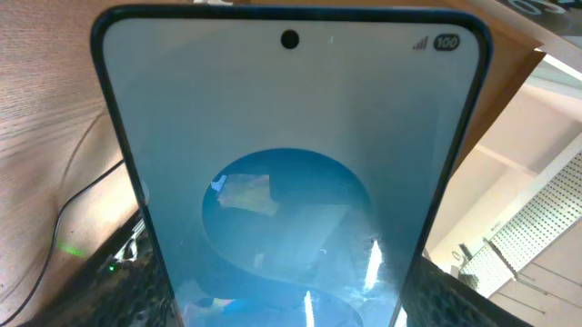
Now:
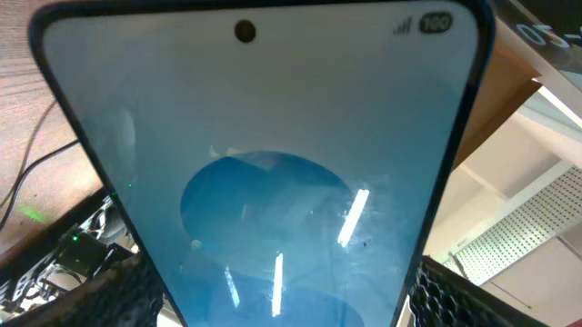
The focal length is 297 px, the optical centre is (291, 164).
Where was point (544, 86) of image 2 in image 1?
[548, 54]
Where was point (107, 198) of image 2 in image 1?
[137, 226]
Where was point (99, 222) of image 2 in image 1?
[131, 251]
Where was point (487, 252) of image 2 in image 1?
[524, 233]
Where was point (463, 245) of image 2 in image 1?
[497, 229]
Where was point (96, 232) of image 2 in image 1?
[130, 260]
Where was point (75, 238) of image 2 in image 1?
[111, 268]
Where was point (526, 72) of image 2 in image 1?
[527, 43]
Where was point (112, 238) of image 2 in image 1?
hidden
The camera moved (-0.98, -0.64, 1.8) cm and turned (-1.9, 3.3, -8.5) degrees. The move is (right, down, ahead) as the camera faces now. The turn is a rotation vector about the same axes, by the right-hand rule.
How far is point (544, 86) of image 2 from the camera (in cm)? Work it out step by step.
Match in image 1: (548, 54)
Lens distortion: small
Without the rotation = (548, 54) rotated by (1.9, -3.3, 8.5) degrees = (535, 85)
Disparity in x = 535 − 544 = -9 px, too small to triangulate
Estimated depth ≈ 93.3 cm
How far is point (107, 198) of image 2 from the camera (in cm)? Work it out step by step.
Match in image 1: (137, 226)
Lens distortion: small
Without the rotation = (137, 226) rotated by (1.9, -3.3, 8.5) degrees = (108, 192)
Disparity in y = 192 − 198 = -6 px, too small to triangulate
Estimated depth ≈ 59.7 cm
